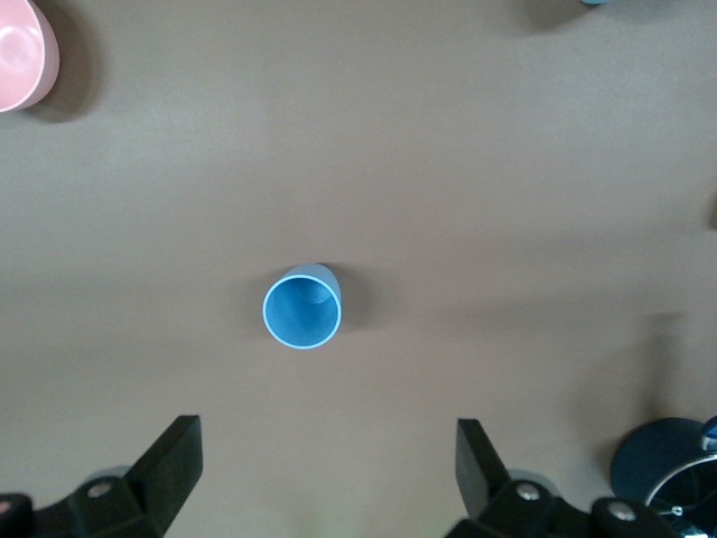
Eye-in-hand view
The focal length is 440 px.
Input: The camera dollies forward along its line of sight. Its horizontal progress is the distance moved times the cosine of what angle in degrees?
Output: 75
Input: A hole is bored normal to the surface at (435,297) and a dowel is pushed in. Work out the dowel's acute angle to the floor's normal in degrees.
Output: 0
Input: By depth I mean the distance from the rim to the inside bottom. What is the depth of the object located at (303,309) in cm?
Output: 10.1
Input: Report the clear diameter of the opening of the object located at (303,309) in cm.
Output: 7.0
